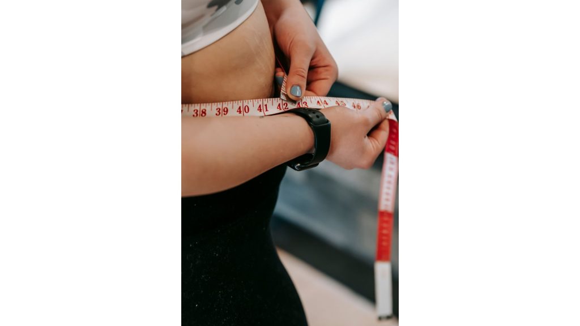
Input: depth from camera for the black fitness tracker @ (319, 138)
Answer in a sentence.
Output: As far as I can tell, the black fitness tracker @ (319, 138) is 55.3cm from the camera.
